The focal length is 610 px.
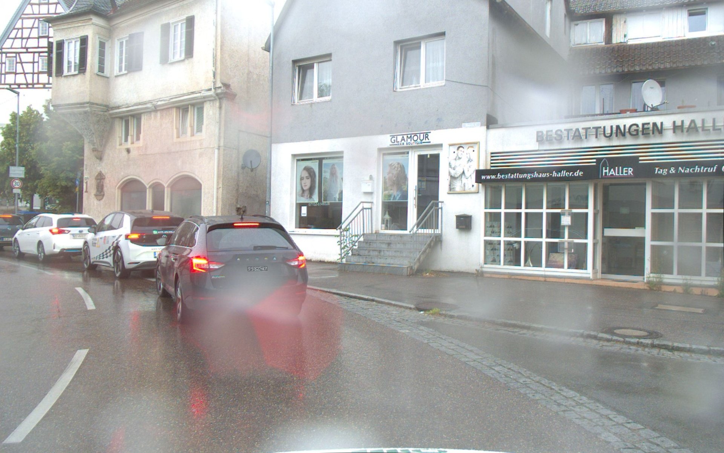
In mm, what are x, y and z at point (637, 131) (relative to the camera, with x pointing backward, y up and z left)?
(-13742, 1967, -6094)

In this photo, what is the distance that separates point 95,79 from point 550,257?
65.0 feet

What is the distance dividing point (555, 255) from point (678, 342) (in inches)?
292

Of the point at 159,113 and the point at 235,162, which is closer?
the point at 235,162

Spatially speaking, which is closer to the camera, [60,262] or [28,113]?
[60,262]

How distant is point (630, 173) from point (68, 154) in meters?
32.2

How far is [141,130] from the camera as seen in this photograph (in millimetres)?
25266

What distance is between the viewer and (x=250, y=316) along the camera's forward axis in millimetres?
8060

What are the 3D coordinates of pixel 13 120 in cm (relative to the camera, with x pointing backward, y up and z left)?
(-5150, 821, 2998)

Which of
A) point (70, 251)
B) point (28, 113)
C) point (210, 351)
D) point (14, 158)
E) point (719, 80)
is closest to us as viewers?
point (210, 351)

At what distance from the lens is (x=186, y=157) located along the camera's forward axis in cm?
2297

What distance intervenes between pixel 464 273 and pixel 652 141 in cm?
538

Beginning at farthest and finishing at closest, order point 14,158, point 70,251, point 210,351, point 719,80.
point 14,158 → point 719,80 → point 70,251 → point 210,351

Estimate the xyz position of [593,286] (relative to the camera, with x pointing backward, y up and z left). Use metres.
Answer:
(-13.48, -1.33, -5.00)

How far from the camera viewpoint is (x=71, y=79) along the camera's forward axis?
83.9 ft

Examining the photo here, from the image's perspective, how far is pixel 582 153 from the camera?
47.6 feet

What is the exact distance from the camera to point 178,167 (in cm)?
2327

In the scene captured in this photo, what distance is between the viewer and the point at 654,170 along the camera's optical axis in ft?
42.6

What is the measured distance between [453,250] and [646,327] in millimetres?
7922

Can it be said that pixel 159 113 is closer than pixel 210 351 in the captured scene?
No

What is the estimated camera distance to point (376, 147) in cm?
1775

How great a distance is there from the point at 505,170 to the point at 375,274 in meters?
4.18

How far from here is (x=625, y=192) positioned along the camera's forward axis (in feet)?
60.5
